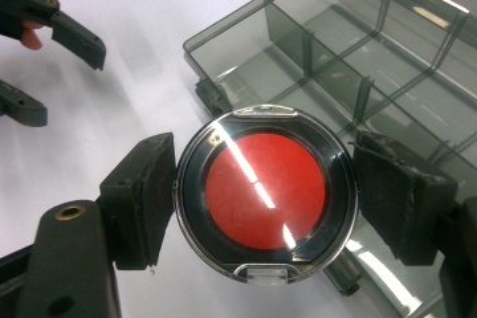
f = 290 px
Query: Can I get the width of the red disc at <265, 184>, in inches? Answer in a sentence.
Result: The real-world width of the red disc at <265, 184> is close to 1.5 inches.
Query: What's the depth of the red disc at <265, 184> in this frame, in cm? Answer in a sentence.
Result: The estimated depth of the red disc at <265, 184> from the camera is 8.9 centimetres.
